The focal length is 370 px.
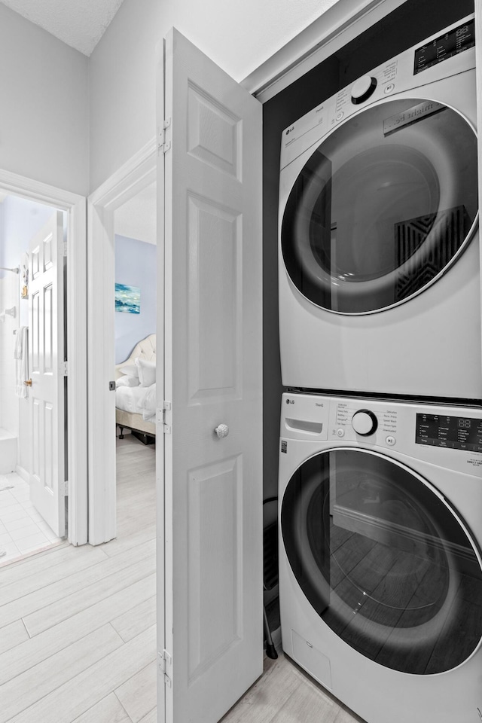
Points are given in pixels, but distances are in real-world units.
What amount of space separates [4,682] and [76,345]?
1.49 meters

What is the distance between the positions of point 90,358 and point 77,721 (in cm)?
156

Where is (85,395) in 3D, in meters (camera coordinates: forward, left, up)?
(2.18, 0.91, -0.20)

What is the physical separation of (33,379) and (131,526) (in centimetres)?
126

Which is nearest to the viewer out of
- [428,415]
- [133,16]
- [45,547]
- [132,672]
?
[428,415]

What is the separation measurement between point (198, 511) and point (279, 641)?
2.40 ft

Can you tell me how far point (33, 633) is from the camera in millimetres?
1525

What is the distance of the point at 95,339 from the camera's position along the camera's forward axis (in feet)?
7.11

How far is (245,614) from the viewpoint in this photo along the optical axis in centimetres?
120

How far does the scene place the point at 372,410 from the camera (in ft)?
3.43

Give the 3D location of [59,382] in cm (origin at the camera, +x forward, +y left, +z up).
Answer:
(220, 107, -12)

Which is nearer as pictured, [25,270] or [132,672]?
[132,672]

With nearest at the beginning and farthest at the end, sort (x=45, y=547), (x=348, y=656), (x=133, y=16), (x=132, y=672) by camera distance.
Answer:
(x=348, y=656) → (x=132, y=672) → (x=133, y=16) → (x=45, y=547)

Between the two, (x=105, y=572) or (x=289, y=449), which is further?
(x=105, y=572)

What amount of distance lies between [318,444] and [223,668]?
2.40 ft

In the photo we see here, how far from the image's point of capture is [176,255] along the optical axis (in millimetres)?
975

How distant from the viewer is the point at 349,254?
1.11 m

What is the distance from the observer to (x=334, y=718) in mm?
1119

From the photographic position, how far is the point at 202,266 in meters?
1.06

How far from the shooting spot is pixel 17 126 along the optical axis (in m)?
1.91

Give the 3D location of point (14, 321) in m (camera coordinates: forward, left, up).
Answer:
(3.72, 2.27, 0.40)

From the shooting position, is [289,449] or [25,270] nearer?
[289,449]

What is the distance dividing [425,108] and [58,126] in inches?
77.8
